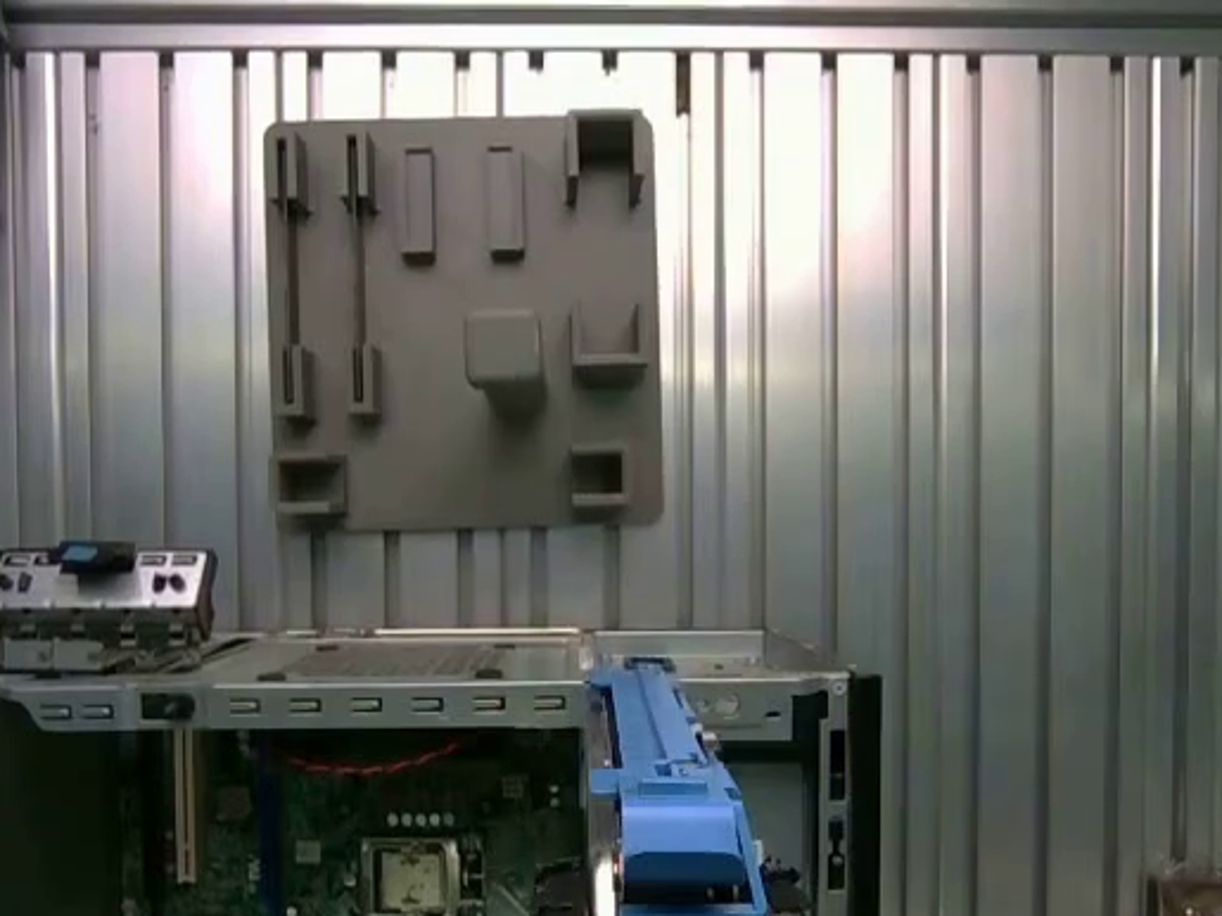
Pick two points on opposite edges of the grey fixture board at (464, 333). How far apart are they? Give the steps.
Actual span ≈ 21.7 cm
Endpoints: (458, 120), (470, 528)
Span in pixels = sqrt((470 - 458)^2 + (528 - 120)^2) = 408 px
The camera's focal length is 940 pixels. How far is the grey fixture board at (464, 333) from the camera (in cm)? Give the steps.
Distance = focal length * actual span / span in pixels = 940 * 21.7 / 408 = 50.0 cm
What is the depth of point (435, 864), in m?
0.493
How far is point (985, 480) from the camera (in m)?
0.516
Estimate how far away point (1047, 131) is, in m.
0.514
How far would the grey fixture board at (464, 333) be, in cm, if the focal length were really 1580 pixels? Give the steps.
Distance = focal length * actual span / span in pixels = 1580 * 21.7 / 408 = 84.0 cm
